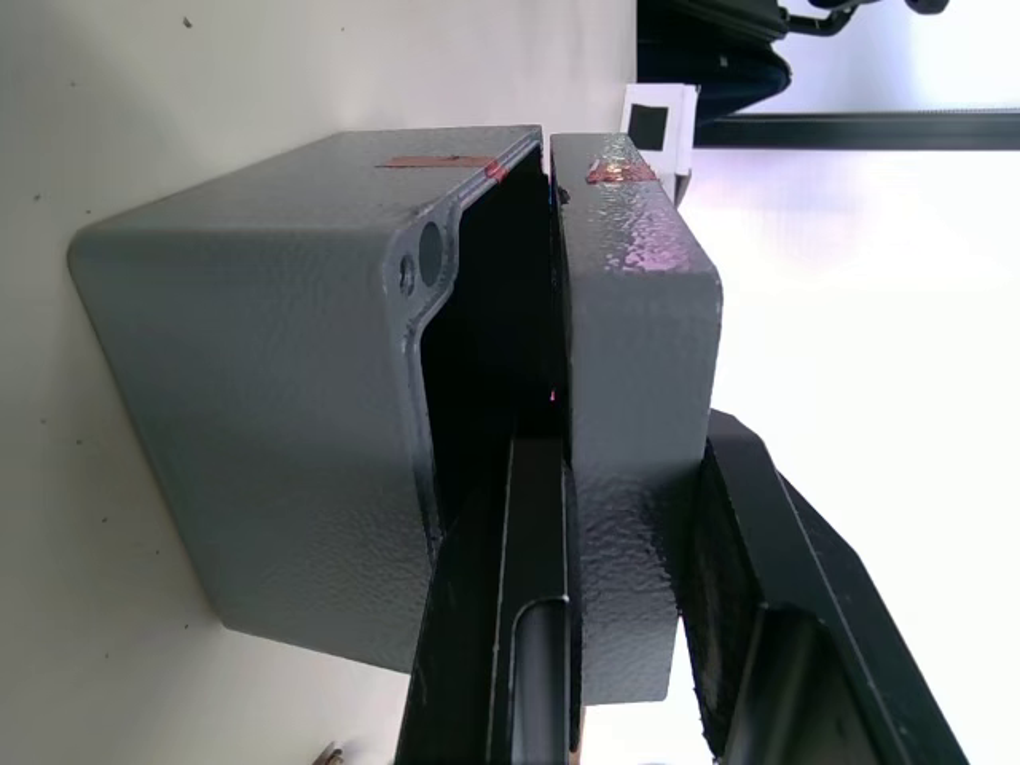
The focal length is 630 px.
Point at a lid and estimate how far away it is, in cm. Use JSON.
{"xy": [630, 400], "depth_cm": 7.0}
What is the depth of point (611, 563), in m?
0.081
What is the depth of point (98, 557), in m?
0.079
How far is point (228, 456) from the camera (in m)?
0.083
